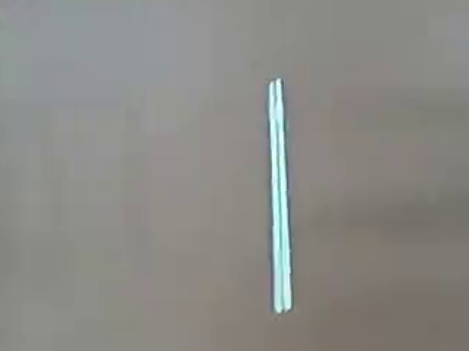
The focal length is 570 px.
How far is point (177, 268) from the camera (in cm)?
56.9
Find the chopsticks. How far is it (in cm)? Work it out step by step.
Location: (278, 196)
Endpoints: (277, 78), (283, 313)
Apparent size = √((283 - 277)² + (313 - 78)²) = 235 px
Real size ≈ 23.3 cm
Depth = focal length · real size / apparent size = 570 · 23.3 / 235 = 56.5 cm
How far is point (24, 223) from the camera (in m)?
0.556
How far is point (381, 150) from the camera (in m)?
0.546
